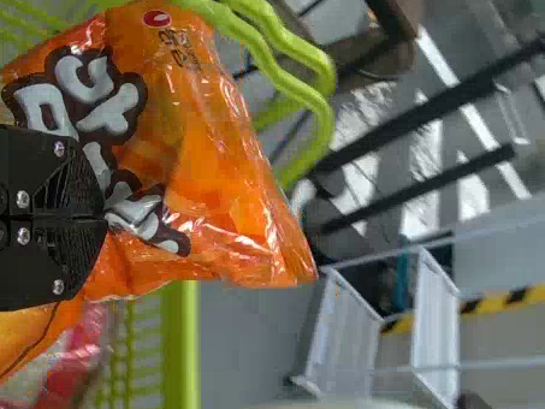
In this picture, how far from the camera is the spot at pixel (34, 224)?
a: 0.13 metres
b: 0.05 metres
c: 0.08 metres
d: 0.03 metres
a
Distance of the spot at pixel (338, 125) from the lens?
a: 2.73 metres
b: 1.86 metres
a
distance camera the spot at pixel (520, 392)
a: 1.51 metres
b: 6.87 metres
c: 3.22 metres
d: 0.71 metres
a
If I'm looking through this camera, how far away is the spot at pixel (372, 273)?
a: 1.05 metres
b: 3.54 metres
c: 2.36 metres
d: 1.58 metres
c
